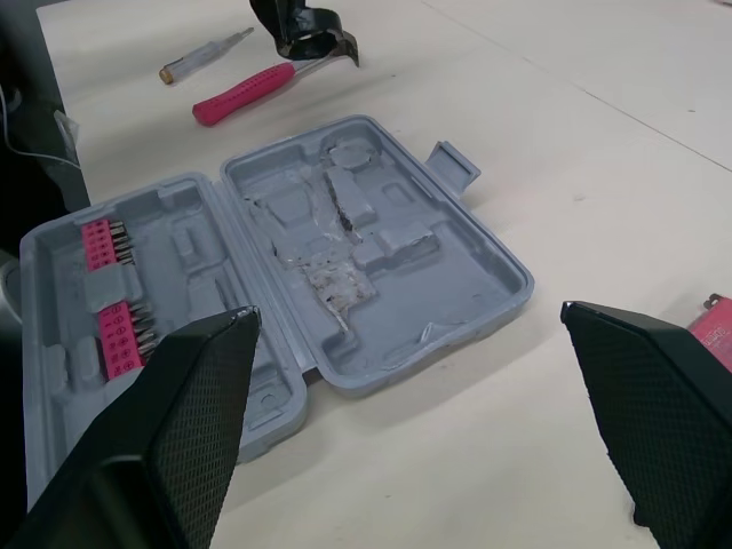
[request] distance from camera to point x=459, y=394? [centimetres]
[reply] about 21.4 cm
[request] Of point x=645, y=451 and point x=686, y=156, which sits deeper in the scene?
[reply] point x=686, y=156
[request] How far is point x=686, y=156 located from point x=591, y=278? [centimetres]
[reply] about 15.1 cm
